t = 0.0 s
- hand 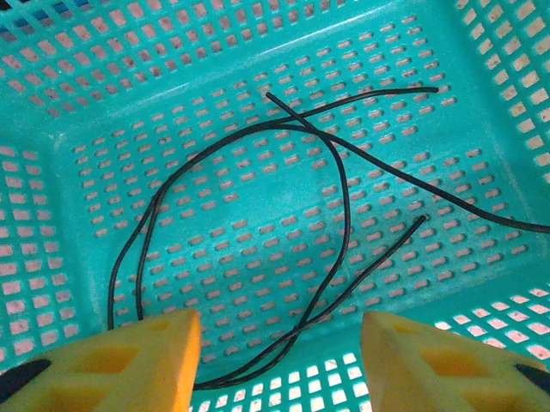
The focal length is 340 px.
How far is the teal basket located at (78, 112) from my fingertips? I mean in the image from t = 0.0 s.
around 0.210 metres

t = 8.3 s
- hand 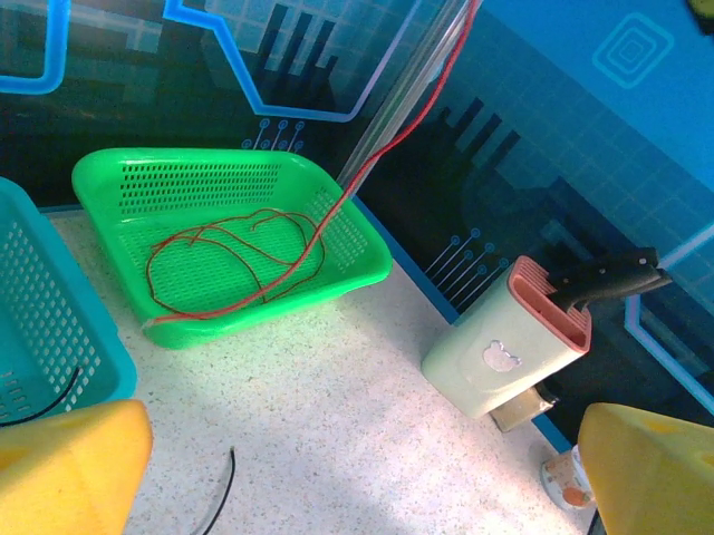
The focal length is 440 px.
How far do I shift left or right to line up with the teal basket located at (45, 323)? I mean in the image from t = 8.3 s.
0.281 metres left

